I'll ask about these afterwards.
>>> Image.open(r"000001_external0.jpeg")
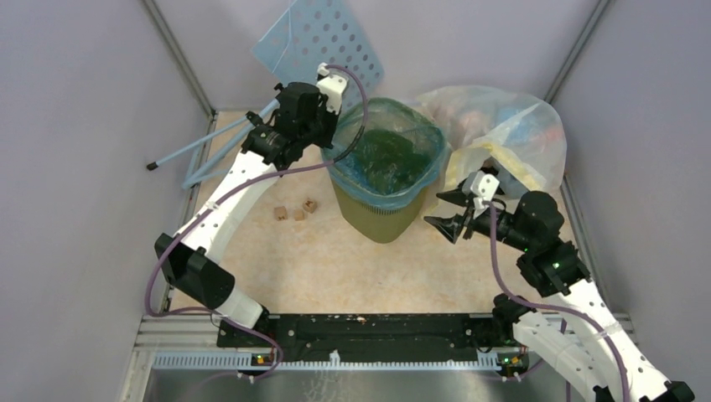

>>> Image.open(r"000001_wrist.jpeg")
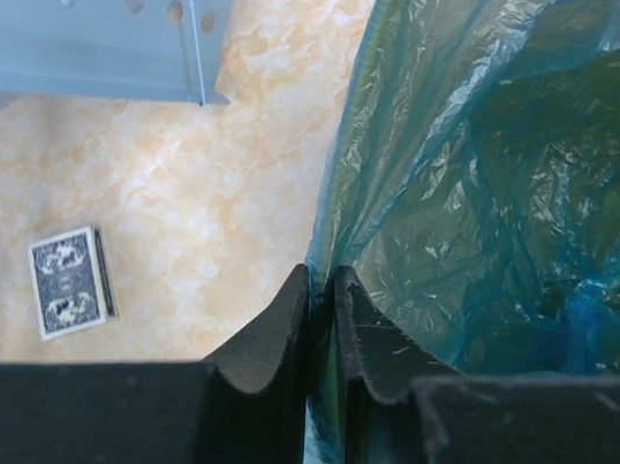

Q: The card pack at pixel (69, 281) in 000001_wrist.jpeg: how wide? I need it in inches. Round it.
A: 3
